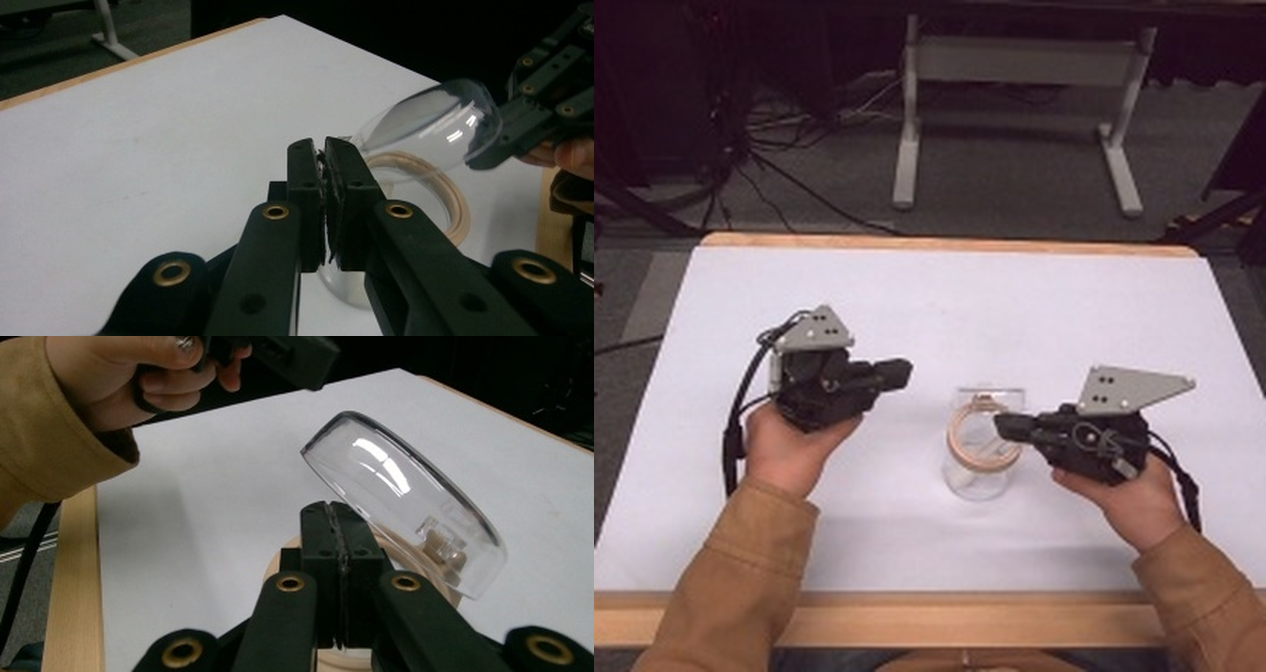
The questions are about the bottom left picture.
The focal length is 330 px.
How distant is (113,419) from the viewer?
245 mm

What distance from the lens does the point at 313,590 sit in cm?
6.7

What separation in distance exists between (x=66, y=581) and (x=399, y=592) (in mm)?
286

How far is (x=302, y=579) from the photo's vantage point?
0.233ft

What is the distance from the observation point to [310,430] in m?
0.42

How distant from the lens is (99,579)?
26.3 centimetres

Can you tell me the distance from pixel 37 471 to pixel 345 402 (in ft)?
1.24

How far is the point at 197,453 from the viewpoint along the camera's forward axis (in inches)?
15.38

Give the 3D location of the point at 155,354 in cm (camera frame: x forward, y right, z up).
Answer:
(17.9, -7.6, 8.0)

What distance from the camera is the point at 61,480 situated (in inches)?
9.54

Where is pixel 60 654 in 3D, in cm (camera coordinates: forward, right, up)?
(21.8, -15.6, -9.9)

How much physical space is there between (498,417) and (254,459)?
0.33 meters

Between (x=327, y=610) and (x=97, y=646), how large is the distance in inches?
8.38

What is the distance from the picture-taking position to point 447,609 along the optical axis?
0.199 feet

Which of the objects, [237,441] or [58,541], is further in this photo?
[237,441]

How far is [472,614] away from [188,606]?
20.1cm

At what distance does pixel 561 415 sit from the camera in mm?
1606

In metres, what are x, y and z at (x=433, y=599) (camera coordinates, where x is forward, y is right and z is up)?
(0.063, 0.026, -0.018)

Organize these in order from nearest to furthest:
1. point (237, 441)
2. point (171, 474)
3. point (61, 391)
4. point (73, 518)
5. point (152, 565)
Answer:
point (61, 391) < point (152, 565) < point (73, 518) < point (171, 474) < point (237, 441)

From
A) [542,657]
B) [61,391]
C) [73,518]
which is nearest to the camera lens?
[542,657]

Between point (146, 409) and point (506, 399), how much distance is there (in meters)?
1.65

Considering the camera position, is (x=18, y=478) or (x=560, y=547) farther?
(x=560, y=547)

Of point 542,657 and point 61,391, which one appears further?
point 61,391
